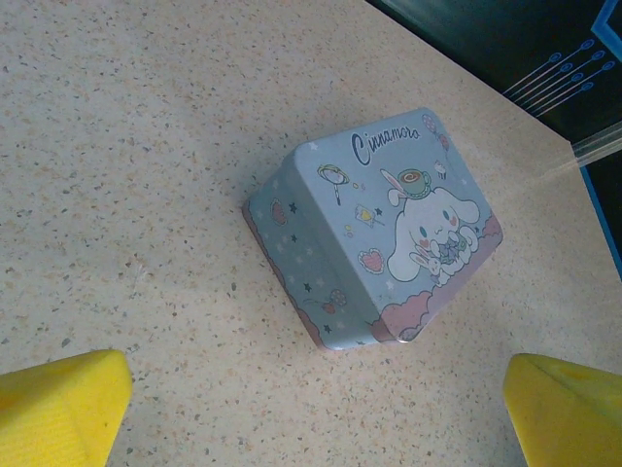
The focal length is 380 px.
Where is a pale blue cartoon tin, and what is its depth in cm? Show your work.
Location: (372, 223)
Opposite edges: (324, 138), (429, 321)
Apparent size = √((429 - 324)² + (321 - 138)²) = 211 px
Real size ≈ 12.7 cm
Distance from the camera = focal length × real size / apparent size = 380 × 12.7 / 211 = 22.9 cm
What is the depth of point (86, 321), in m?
0.193
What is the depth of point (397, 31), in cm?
51.0
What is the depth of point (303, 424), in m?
0.238
